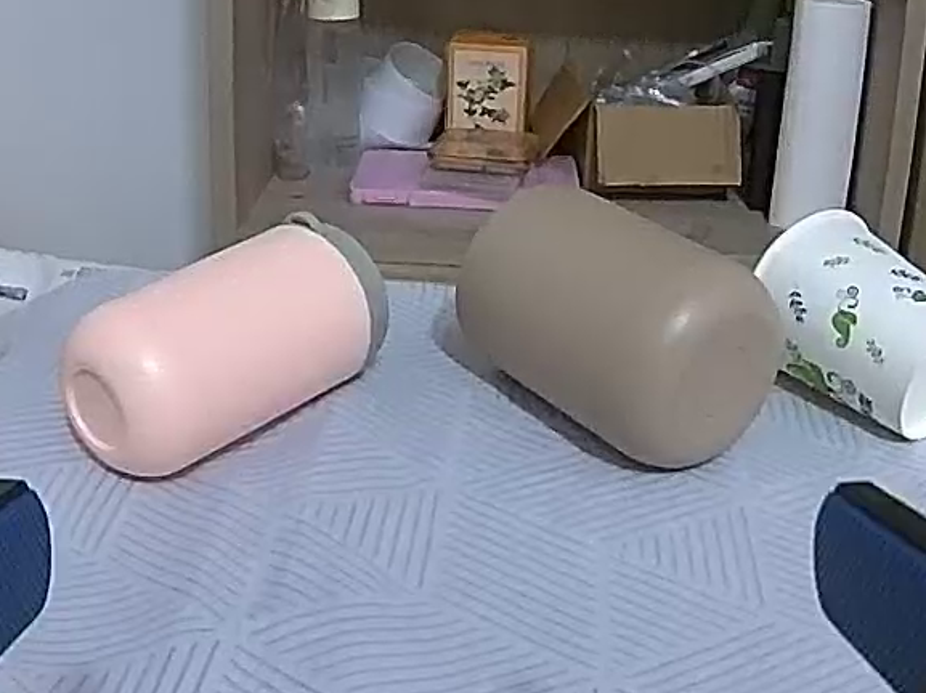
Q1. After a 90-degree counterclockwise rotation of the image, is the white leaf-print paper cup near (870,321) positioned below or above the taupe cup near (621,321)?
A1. Above.

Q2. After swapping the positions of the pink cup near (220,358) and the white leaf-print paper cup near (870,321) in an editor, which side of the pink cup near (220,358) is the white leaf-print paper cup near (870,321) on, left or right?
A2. Left.

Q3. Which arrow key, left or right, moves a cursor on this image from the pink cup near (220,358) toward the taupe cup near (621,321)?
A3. Right.

